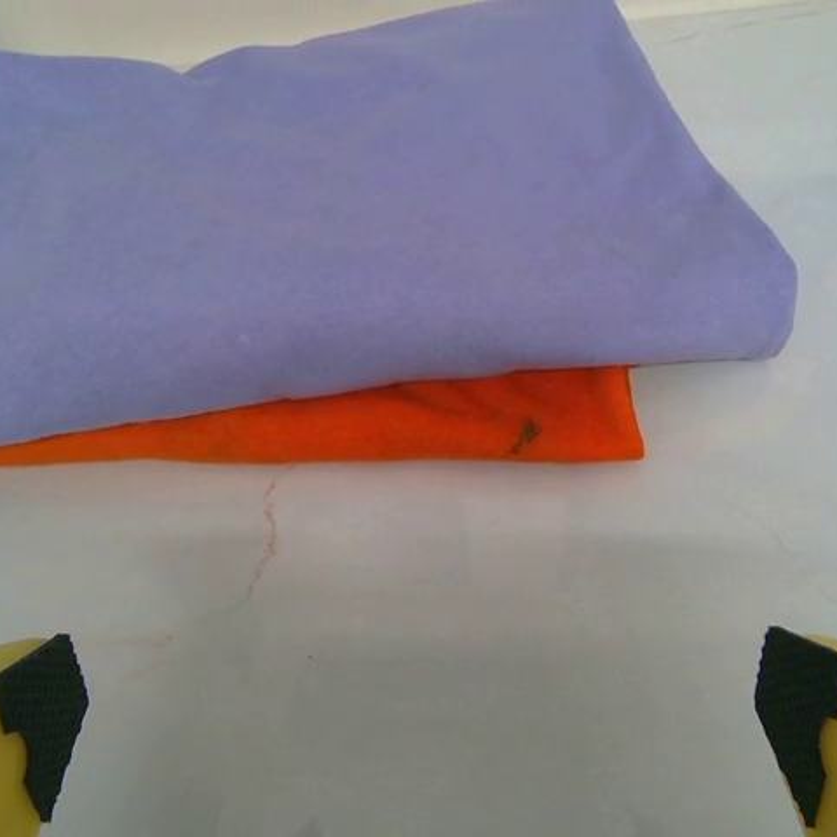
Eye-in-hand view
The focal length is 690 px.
The gripper's remaining advance to be level with the orange t-shirt at (368, 426) is 10.1 cm.
Along the gripper's pointing direction, the purple t-shirt at (316, 227) lies ahead of the fingertips by 14.8 cm.
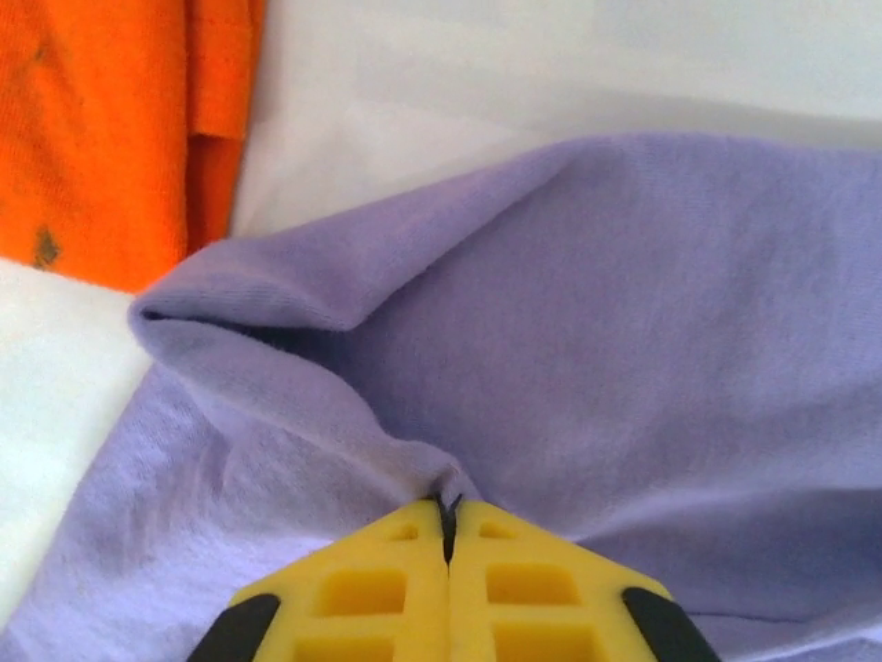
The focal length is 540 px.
The gripper's remaining advance to be level with the orange t-shirt at (95, 126) is 3.8 cm.
Along the gripper's pointing direction, the lavender t-shirt at (620, 344) lies ahead of the fingertips by 1.8 cm.
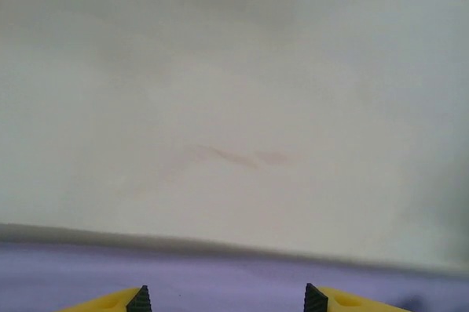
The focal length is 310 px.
The gripper's remaining advance to be level with the lavender t-shirt at (206, 274) is 9.8 cm.
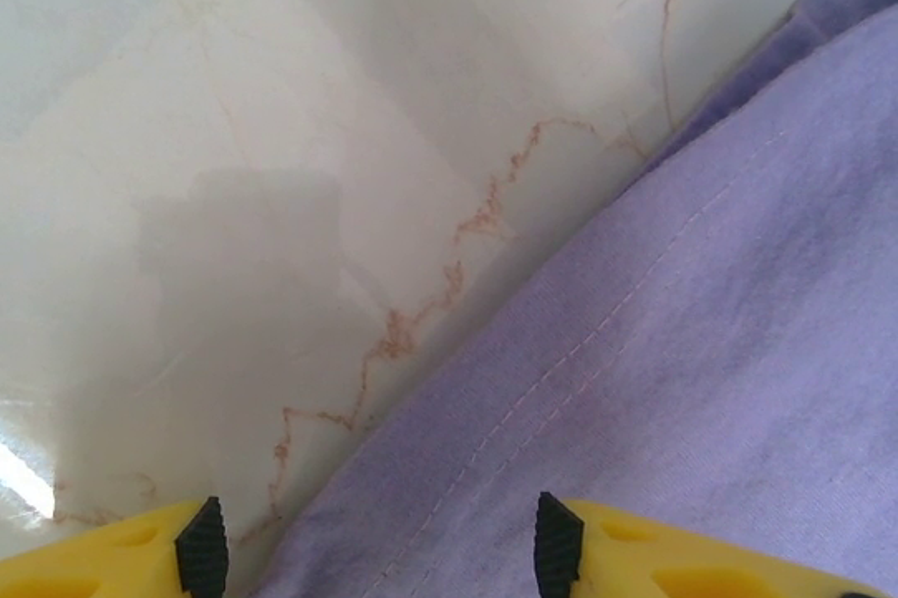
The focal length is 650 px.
The gripper's remaining advance to be level with the stitched hem at (494, 391) is 1.6 cm.
